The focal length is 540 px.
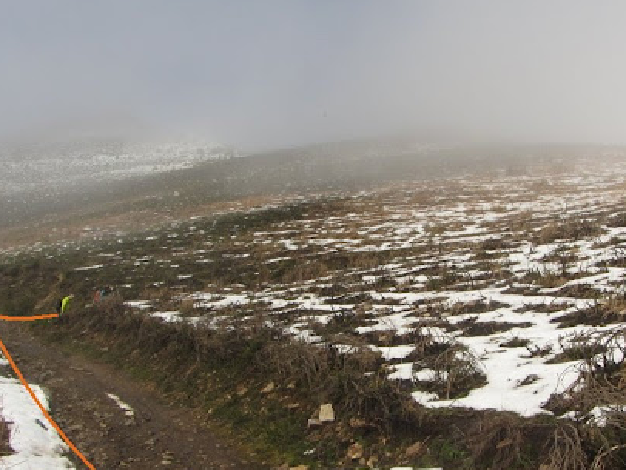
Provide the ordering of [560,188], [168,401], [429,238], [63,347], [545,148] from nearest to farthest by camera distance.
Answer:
[168,401], [63,347], [429,238], [560,188], [545,148]

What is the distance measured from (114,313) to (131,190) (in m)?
41.5

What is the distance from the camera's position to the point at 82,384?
12.4m

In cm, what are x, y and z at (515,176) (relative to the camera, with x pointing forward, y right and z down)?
(4477, 1730, -499)

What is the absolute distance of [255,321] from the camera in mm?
12033

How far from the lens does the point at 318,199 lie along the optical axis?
3937 centimetres

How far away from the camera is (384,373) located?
8483mm

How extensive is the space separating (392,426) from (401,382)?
0.89 m

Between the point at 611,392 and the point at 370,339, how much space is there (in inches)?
205

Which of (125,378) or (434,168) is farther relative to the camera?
(434,168)

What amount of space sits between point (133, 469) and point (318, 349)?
135 inches

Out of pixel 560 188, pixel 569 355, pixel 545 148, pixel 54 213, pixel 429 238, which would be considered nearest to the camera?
pixel 569 355

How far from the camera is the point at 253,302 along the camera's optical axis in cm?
1453

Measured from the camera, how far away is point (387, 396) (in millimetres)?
7695

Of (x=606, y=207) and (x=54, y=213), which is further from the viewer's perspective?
(x=54, y=213)

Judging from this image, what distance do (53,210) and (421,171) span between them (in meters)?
33.6

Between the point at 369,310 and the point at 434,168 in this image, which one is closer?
the point at 369,310

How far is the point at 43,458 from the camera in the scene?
8304 mm

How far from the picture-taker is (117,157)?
8323cm

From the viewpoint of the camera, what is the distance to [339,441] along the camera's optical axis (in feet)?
25.1

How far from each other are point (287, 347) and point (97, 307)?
9.10m

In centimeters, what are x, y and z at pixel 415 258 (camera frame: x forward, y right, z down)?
(1713, 332, 75)

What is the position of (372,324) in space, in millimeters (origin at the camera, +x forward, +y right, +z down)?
(10824, 1218, 1817)
